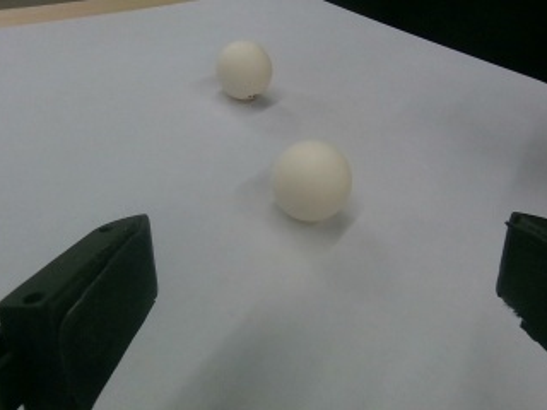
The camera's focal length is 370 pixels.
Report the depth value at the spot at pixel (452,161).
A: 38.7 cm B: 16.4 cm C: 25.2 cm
C: 25.2 cm
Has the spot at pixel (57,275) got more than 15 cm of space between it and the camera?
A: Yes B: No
B: No
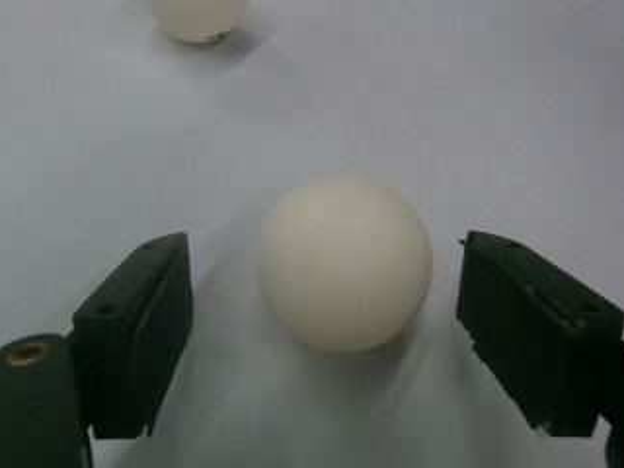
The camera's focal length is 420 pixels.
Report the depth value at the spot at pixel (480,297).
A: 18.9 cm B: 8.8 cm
B: 8.8 cm
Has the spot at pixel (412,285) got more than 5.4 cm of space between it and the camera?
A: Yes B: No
A: Yes
